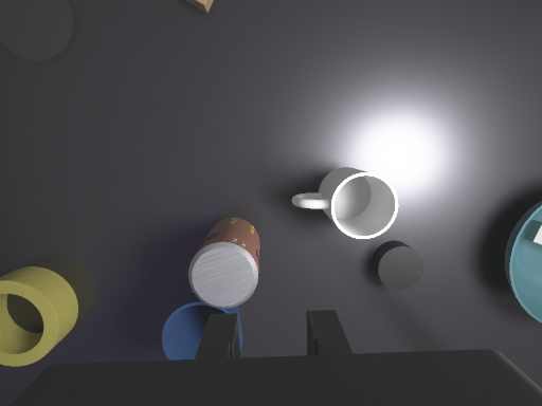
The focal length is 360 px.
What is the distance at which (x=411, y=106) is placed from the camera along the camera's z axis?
433 millimetres

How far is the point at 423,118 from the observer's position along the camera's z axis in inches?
17.14

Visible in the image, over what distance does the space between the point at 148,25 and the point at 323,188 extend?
0.904 ft

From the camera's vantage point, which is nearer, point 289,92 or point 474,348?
point 289,92

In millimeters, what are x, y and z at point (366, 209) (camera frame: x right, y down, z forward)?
(119, 9, 444)

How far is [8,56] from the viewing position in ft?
1.363

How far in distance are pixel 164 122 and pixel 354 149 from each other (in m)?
0.232

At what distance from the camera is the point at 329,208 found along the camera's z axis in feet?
1.219

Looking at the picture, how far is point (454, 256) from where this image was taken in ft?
1.524

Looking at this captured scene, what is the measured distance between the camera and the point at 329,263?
463 millimetres

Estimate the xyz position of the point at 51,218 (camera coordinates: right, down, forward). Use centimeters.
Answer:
(-27.4, 1.9, 44.7)

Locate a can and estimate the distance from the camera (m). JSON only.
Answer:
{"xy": [227, 264], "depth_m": 0.334}

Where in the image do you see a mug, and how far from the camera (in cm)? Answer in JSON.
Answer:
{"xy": [355, 202], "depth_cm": 44.6}

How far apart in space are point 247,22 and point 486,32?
0.280 meters

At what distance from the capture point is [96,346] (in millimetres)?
475

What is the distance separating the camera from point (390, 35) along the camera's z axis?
41.9 centimetres

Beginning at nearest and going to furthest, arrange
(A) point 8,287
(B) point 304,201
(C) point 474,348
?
(B) point 304,201, (A) point 8,287, (C) point 474,348

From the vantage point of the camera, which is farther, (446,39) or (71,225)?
(71,225)

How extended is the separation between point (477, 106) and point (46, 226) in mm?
552
